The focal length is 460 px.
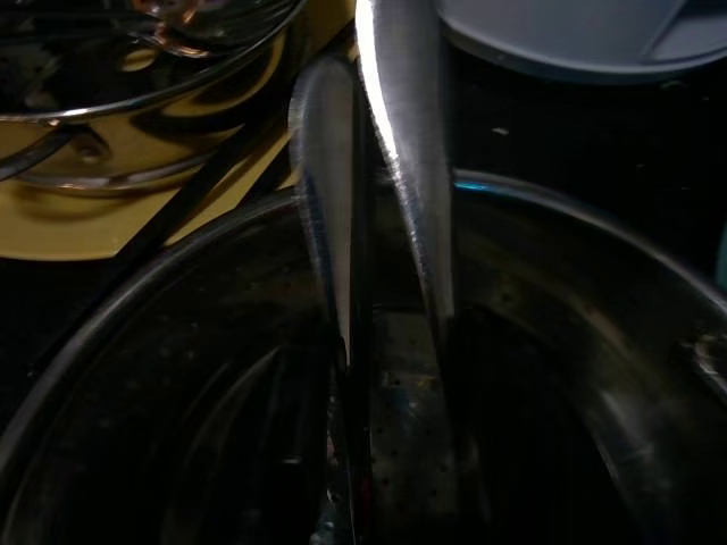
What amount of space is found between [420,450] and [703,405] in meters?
0.078

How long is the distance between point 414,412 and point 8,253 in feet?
0.490

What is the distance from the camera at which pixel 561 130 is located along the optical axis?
8.39 inches

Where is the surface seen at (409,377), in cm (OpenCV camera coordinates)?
(1.4, 3.6, 15.5)

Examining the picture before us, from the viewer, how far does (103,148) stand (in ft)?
0.524

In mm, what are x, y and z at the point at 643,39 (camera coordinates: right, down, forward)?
(123, -102, 203)

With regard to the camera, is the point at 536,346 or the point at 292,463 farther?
the point at 536,346

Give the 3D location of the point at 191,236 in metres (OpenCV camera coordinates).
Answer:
(-0.042, -0.008, 0.110)

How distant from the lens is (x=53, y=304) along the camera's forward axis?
16.9 cm

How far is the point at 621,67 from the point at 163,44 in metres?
0.209

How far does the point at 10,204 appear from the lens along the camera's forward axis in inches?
6.67

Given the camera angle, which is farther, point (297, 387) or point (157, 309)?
point (157, 309)

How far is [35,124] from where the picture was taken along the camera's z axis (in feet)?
0.435

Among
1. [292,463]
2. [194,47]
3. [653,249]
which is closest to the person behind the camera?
[292,463]

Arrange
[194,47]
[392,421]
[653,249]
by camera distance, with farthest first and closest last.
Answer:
[194,47] → [392,421] → [653,249]

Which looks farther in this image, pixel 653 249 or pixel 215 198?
pixel 215 198

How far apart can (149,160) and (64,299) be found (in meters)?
0.061

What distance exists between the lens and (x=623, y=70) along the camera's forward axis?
21.3 cm

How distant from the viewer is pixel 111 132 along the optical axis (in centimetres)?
15.5

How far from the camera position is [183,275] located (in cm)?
11.1

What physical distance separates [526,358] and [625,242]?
0.051 m

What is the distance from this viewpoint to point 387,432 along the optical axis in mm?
147

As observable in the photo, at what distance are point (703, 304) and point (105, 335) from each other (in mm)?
134
